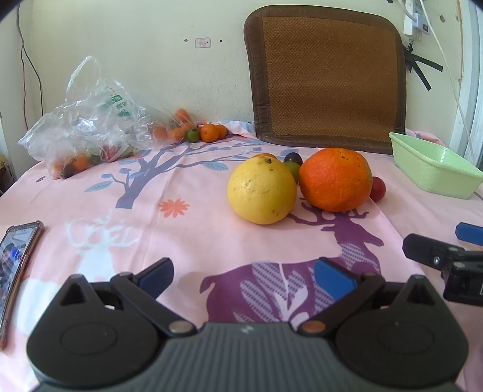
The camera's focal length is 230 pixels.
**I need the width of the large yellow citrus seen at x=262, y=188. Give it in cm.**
5.9 cm

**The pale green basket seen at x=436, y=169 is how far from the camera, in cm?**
23.4 cm

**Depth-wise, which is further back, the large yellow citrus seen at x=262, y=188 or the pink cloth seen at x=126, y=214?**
The pink cloth

